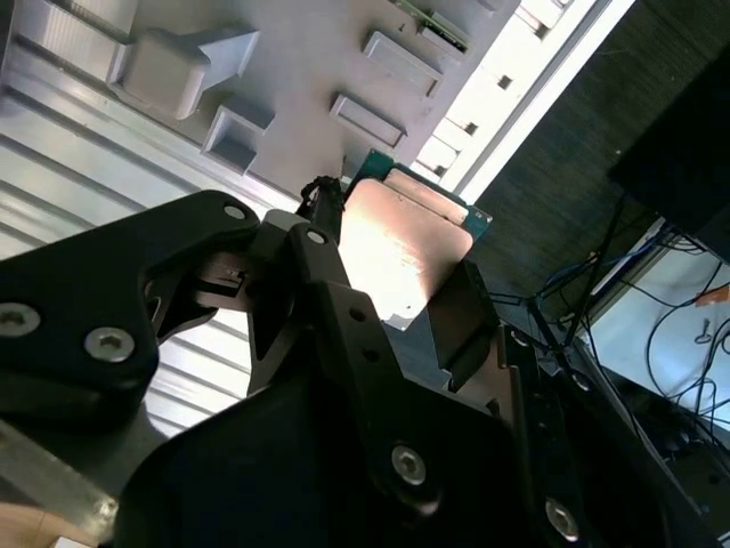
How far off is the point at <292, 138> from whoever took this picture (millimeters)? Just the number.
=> 343
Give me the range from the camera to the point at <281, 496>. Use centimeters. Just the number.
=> 6.1
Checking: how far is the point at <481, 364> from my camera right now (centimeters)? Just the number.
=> 12.1
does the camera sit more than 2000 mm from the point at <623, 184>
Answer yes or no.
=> No.
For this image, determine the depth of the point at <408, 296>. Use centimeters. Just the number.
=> 15.9
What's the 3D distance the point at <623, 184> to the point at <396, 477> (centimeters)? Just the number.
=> 130.9
